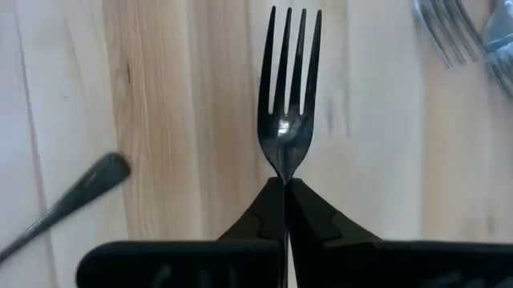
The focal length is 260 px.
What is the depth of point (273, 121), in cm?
10.8
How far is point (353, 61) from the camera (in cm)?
14.1
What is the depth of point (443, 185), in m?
0.149
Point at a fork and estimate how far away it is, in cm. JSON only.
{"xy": [450, 27], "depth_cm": 14.1}
